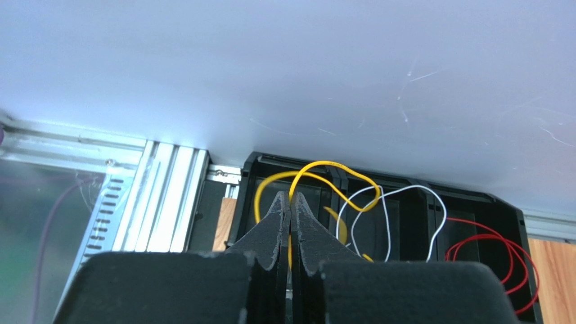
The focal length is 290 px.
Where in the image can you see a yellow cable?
[318, 163]

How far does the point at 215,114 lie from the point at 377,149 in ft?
0.660

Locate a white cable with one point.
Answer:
(415, 186)

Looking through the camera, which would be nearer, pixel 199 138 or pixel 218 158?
pixel 199 138

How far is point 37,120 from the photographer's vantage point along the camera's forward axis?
1.354ft

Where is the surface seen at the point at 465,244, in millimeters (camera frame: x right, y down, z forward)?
(258, 118, 429)

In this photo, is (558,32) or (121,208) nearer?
(558,32)

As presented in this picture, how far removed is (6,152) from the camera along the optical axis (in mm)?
402

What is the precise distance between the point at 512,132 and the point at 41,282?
0.559 m

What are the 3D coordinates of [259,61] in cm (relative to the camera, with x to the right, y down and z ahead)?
(-2.7, -8.6, 24.2)

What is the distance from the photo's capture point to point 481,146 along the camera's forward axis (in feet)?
1.059

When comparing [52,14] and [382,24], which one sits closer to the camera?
[382,24]

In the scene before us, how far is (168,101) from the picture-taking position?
0.319m

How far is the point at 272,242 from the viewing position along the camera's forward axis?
3.28 inches

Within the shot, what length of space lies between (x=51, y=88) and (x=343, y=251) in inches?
15.45

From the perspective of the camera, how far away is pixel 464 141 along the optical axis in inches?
12.66

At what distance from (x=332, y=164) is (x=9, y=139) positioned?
458 millimetres

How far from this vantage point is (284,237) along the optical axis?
3.49 inches

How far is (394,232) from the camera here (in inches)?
16.81
